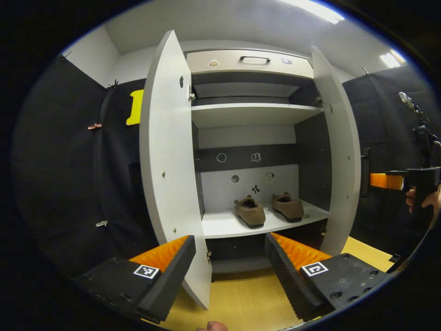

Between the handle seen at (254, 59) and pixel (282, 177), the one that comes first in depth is the handle seen at (254, 59).
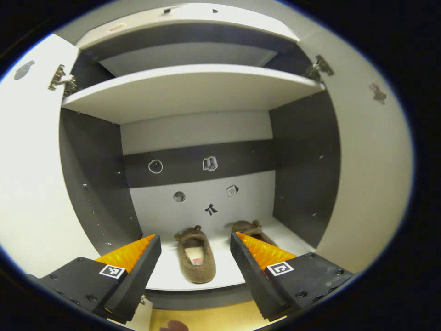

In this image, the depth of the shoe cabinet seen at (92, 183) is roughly 21 centimetres.
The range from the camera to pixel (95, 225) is 18 centimetres.
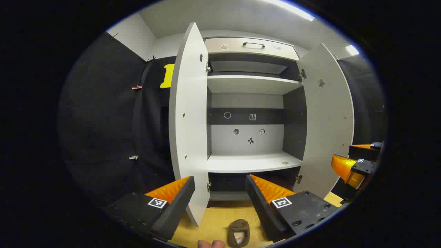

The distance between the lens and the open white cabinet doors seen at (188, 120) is 25 centimetres.
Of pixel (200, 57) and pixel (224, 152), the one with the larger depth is pixel (224, 152).
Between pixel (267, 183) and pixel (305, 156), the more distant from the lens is pixel (305, 156).
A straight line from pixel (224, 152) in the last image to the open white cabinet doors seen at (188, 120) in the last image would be 49 centimetres long.
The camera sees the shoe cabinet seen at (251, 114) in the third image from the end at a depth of 53 centimetres.
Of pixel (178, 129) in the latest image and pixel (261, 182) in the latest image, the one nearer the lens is pixel (261, 182) in the latest image.
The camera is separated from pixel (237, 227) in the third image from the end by 45 centimetres.
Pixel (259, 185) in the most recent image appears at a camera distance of 11 centimetres.
